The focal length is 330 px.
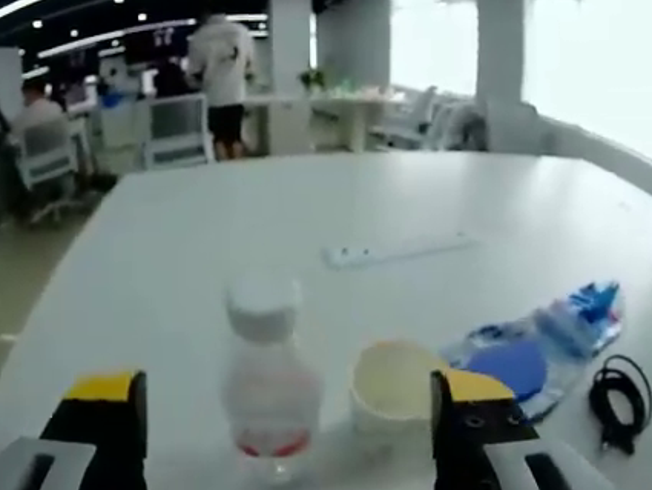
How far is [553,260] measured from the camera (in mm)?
498

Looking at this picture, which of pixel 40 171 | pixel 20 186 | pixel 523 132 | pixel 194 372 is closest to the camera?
pixel 194 372

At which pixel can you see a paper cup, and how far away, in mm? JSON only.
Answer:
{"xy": [396, 389], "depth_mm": 231}

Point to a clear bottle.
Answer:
[269, 377]

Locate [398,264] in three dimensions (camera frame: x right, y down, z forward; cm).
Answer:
(10.7, 2.9, 47.2)

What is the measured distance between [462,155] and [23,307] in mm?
2451

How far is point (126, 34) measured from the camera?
80.87 inches

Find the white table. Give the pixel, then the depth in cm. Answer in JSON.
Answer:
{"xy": [243, 208], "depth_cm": 62.6}

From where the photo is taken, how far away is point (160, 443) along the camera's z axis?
209 mm

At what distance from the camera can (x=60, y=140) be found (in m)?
1.85

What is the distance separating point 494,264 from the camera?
481 mm

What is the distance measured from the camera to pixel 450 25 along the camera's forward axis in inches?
113.37

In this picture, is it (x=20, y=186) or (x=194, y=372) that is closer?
(x=194, y=372)

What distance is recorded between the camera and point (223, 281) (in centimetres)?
41.7

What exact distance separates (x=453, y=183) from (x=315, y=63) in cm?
622.6

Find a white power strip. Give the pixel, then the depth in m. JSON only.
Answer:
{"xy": [396, 248], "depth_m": 0.515}

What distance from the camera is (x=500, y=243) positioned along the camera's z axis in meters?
0.55

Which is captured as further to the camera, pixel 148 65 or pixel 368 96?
pixel 368 96

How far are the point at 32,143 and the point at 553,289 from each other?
3.07 meters

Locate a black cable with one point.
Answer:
(619,401)

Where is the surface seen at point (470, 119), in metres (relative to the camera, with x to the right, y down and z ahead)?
(1.170, -0.974, 2.271)

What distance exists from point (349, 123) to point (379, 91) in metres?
0.54
